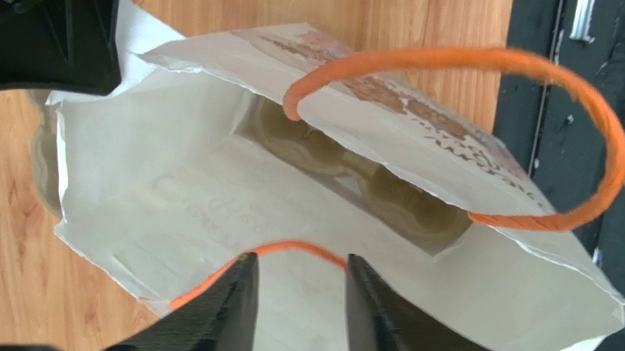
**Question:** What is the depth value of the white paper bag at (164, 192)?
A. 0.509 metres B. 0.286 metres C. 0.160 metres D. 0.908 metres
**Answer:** B. 0.286 metres

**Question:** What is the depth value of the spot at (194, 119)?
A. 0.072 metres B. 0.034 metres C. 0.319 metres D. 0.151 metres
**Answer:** C. 0.319 metres

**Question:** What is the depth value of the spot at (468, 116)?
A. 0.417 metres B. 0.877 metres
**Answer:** A. 0.417 metres

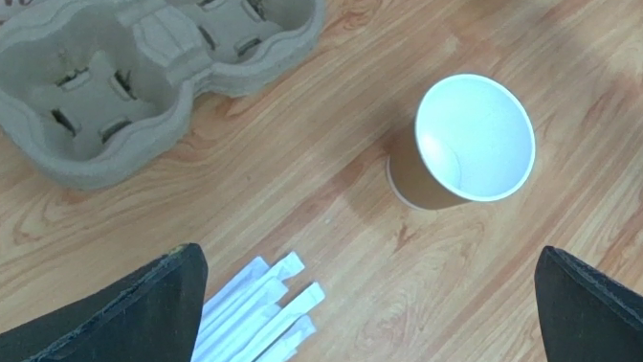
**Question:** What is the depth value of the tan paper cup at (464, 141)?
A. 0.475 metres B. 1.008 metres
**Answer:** A. 0.475 metres

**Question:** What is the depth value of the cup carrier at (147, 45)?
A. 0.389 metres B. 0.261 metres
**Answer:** A. 0.389 metres

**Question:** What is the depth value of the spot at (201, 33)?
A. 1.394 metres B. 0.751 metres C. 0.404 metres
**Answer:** C. 0.404 metres

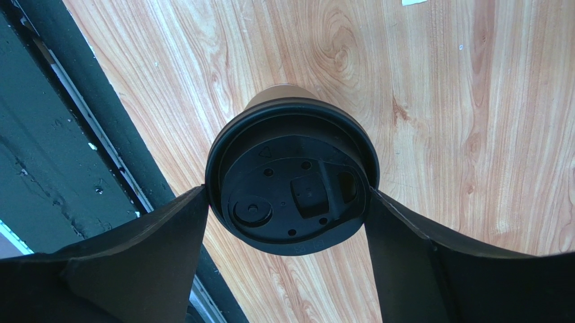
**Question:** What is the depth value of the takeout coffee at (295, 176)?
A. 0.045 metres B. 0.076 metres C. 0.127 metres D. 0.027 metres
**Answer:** C. 0.127 metres

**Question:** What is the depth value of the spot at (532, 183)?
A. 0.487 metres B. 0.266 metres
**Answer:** B. 0.266 metres

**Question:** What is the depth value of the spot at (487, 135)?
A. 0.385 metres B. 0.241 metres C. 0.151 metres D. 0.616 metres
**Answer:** B. 0.241 metres

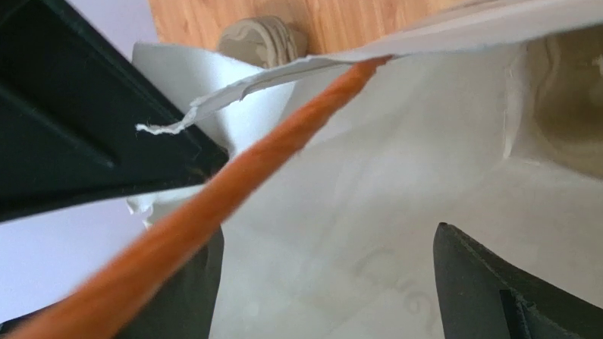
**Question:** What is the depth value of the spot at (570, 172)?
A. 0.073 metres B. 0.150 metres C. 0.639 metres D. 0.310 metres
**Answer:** D. 0.310 metres

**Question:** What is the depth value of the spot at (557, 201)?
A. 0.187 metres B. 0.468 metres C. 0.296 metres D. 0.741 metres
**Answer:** C. 0.296 metres

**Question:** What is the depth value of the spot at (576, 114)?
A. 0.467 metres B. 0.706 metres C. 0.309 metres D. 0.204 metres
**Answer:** C. 0.309 metres

